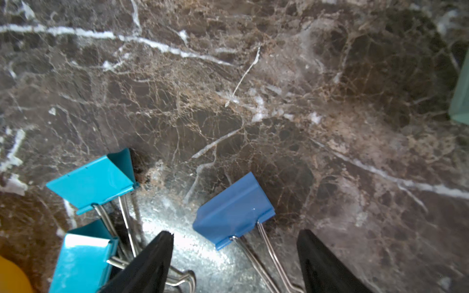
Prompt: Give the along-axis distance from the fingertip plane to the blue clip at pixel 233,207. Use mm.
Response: 20 mm.

